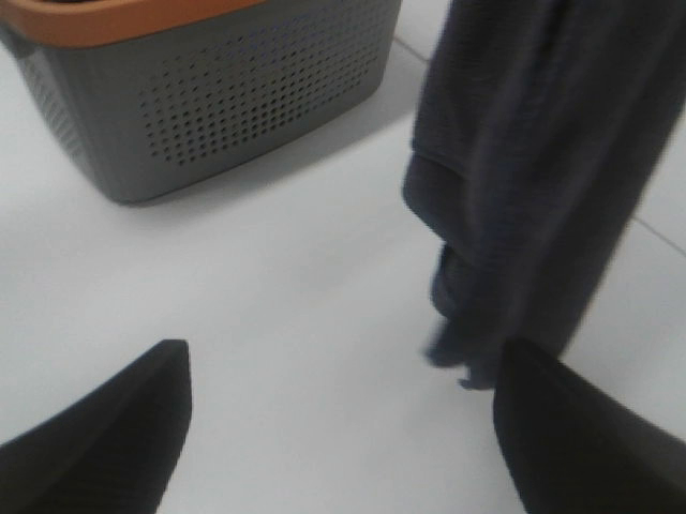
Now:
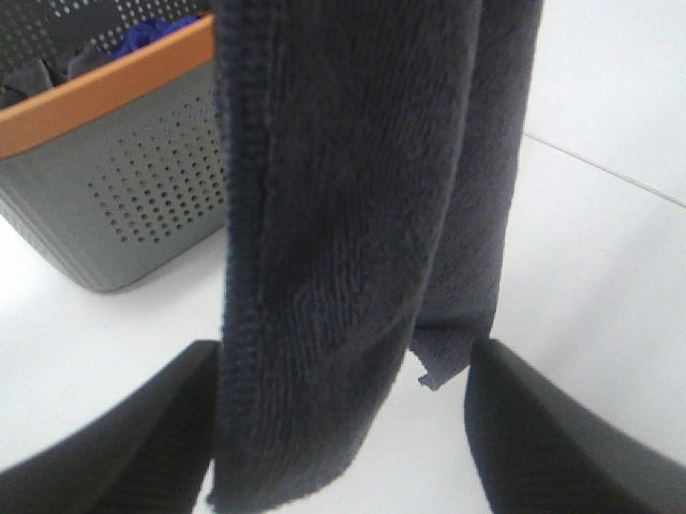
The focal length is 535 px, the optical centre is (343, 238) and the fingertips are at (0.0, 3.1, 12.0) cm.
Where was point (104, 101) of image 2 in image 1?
[187, 12]
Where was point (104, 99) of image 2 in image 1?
[187, 10]
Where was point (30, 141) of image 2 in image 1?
[102, 39]
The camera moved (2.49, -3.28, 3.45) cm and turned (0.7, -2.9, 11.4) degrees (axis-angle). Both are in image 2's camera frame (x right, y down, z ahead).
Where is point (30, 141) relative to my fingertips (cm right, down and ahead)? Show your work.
In image 1: (102, 39)
Lens distortion: small
With the camera's turn undone = (102, 39) rotated by (-0.7, 2.9, -11.4) degrees = (102, 98)
Shift in x = 102 - 30 = 72 px
Pixels from centre = 102 - 343 = -241 px
Depth = (focal length · move right - pixels from centre · move ahead) / shift = (535 · 2.49 - (-241) · 3.45) / 72 = (1332.15 - (-831.45)) / 72 = 2163.6 / 72 = 30.0 cm
Right of the camera ≈ -17.3 cm
Down from the camera ≈ -5.3 cm
From the fingertips = (right, down, depth) - fingertips = (-17.3, -5.3, 30.0) - (0.0, 3.1, 12.0) = (-17.3, -8.4, 18.0) cm
Between the fingers? no
